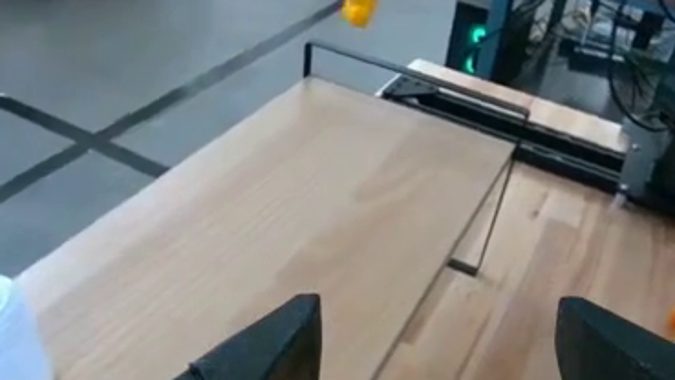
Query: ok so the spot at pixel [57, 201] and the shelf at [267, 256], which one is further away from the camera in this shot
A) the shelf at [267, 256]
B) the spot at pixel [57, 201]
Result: B)
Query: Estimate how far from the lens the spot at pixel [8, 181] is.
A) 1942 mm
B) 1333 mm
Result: A)
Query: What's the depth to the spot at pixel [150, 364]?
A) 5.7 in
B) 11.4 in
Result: B)
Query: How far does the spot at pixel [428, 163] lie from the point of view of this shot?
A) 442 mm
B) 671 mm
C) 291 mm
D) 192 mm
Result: A)
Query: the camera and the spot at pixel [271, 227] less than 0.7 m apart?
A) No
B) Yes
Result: B)
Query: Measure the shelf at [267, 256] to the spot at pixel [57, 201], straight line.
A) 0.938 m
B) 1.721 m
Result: B)
